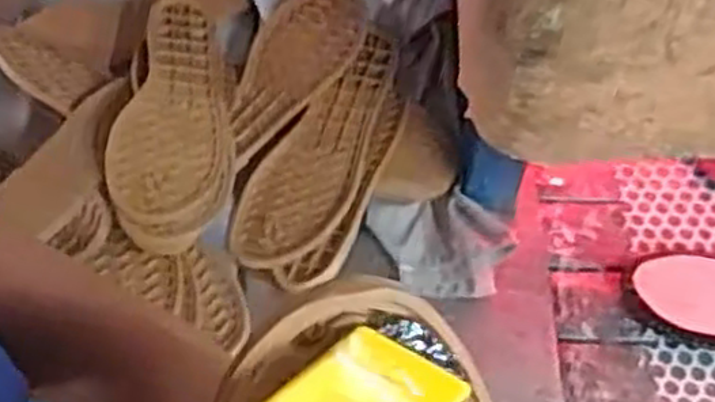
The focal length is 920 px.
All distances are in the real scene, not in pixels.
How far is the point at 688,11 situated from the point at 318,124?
1.008 feet

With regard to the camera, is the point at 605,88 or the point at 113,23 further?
the point at 113,23

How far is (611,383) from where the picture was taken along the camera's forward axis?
724mm

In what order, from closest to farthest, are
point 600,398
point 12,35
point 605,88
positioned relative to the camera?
point 605,88 → point 600,398 → point 12,35

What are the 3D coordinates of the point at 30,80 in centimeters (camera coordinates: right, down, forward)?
(-28.6, -10.5, 79.4)

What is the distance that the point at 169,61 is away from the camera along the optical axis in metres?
0.774

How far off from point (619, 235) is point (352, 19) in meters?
0.288

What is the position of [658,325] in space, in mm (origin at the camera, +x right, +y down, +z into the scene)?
(232, 99, 748)

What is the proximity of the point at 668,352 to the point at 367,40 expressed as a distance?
34.9 centimetres

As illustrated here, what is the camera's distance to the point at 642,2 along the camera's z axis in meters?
0.566

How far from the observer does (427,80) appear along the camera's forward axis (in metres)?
0.832

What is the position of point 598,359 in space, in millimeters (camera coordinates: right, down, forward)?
(185, 125, 735)

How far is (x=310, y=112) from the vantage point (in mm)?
784

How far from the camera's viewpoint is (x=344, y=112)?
786mm

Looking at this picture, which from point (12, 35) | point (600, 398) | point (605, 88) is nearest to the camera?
point (605, 88)

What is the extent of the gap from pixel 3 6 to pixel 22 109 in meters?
0.104

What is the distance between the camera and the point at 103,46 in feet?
2.687

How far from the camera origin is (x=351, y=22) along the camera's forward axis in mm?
817

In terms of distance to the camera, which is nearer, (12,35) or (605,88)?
(605,88)

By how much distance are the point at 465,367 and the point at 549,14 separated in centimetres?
36.1

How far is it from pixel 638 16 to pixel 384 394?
40.0 cm

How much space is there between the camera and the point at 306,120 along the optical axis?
2.563 feet

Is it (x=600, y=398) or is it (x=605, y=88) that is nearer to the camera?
(x=605, y=88)
